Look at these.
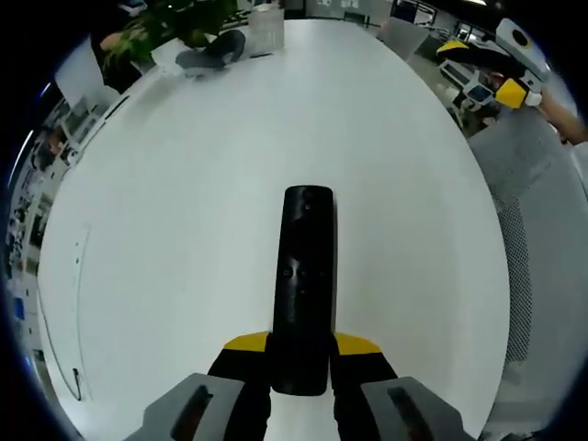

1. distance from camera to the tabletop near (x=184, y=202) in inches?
6.3 inches.
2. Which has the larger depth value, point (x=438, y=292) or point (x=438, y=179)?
Point (x=438, y=179).
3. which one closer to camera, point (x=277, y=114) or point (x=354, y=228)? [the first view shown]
Point (x=354, y=228).
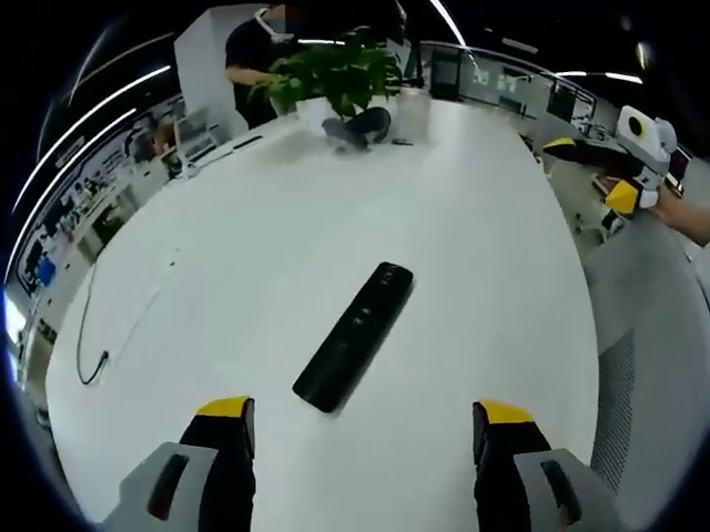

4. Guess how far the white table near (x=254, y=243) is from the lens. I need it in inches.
11.4 inches.
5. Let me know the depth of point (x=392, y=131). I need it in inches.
19.2 inches.
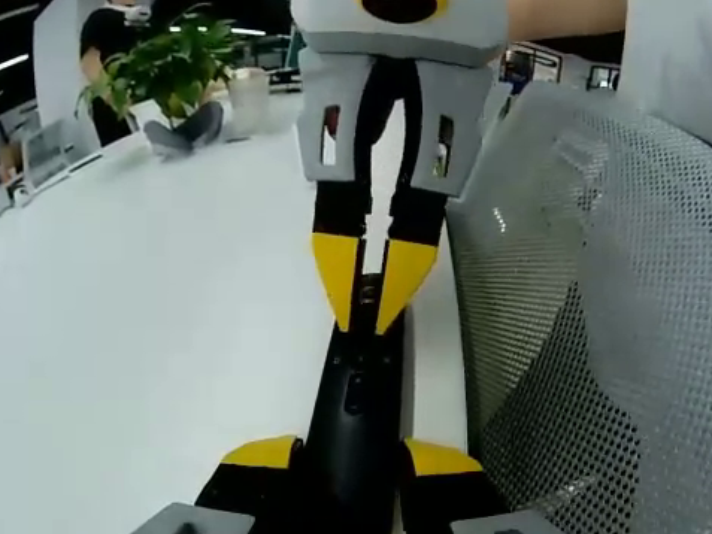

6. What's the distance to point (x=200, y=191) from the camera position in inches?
14.0 inches.
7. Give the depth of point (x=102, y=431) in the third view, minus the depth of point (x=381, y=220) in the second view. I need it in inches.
-7.4 inches.
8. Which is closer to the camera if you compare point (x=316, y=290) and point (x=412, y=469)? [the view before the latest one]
Point (x=412, y=469).
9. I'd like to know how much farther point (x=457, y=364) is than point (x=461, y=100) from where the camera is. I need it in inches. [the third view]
1.7 inches.
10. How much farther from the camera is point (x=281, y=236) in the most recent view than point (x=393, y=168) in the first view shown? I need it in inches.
3.7 inches.
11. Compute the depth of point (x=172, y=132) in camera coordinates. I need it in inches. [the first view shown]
7.9 inches.
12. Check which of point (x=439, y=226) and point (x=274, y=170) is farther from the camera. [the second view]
Point (x=274, y=170).
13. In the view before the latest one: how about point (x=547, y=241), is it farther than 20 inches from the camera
Nope.
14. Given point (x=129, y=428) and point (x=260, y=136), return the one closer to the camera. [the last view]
Point (x=129, y=428).
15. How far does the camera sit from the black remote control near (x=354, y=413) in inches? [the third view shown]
4.5 inches.
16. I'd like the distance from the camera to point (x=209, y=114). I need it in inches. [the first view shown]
8.1 inches.
